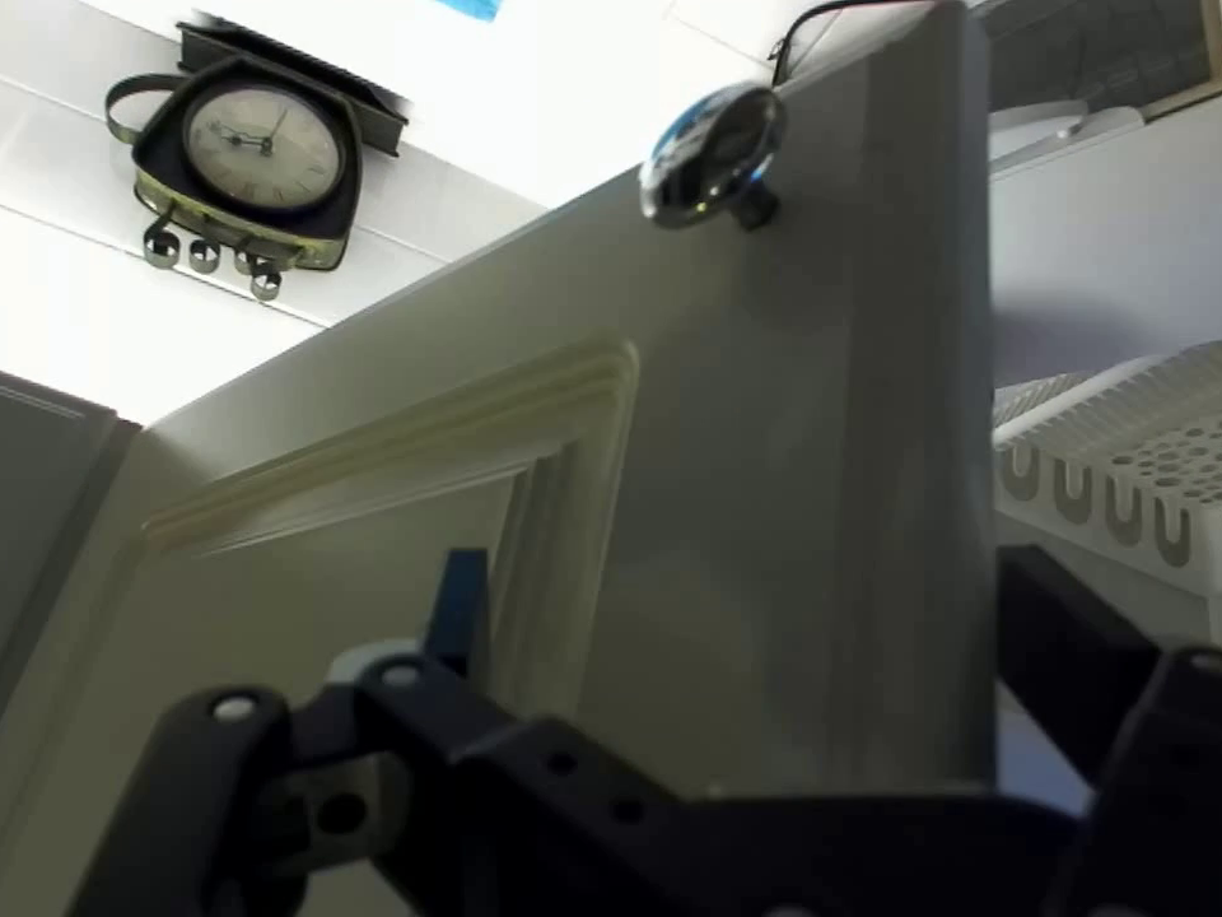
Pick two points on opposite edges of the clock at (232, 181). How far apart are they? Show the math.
Real size ≈ 18.8 cm
Opposite edges: (140, 200), (360, 157)
Apparent size = √((360 - 140)² + (200 - 157)²) = 224 px
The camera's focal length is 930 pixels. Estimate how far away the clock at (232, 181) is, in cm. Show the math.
Depth = focal length · real size / apparent size = 930 · 18.8 / 224 = 78.1 cm
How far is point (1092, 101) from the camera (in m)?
0.52
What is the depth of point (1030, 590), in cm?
14.4
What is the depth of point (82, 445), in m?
0.41
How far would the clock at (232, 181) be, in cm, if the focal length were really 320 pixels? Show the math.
Depth = focal length · real size / apparent size = 320 · 18.8 / 224 = 26.9 cm
